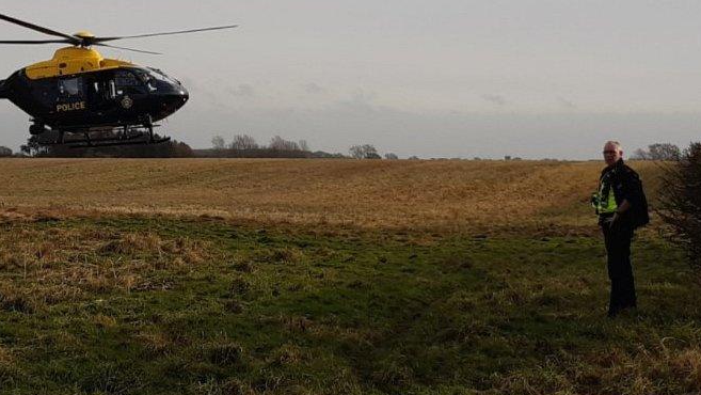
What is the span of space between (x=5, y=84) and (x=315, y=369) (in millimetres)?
14835

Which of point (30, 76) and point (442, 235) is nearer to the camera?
point (30, 76)

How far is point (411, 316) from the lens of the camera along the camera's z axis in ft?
41.2

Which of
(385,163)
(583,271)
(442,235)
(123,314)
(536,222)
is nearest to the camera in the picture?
(123,314)

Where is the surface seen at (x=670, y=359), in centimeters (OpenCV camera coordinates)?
(406, 205, 915)

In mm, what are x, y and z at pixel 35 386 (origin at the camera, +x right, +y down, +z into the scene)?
(-3961, 2386, 8405)

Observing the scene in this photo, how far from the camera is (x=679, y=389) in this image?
8.42 m

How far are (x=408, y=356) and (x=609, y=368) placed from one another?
2640 millimetres

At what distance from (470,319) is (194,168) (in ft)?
167

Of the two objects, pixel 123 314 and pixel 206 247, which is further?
pixel 206 247

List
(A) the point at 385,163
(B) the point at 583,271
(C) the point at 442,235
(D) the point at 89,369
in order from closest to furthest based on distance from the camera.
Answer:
(D) the point at 89,369
(B) the point at 583,271
(C) the point at 442,235
(A) the point at 385,163

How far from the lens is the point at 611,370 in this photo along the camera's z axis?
897 cm

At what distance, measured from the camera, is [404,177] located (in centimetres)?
5371

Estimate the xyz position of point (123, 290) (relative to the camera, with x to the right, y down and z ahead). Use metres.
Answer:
(-4.56, 1.87, 13.43)

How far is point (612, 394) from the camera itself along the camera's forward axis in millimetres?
8407

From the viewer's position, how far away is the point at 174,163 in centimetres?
6293

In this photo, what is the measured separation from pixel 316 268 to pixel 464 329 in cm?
620

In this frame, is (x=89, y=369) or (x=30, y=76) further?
(x=30, y=76)

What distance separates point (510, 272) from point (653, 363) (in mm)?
7447

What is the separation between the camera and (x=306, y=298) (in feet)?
44.0

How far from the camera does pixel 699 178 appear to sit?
34.9 ft

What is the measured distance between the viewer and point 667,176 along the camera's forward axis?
12.1 m

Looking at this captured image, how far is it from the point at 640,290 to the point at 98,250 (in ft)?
41.3
